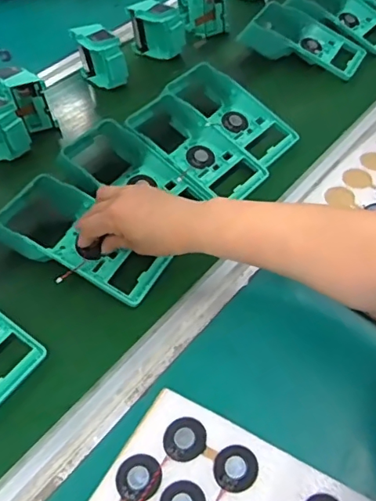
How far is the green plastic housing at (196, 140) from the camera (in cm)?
61.3
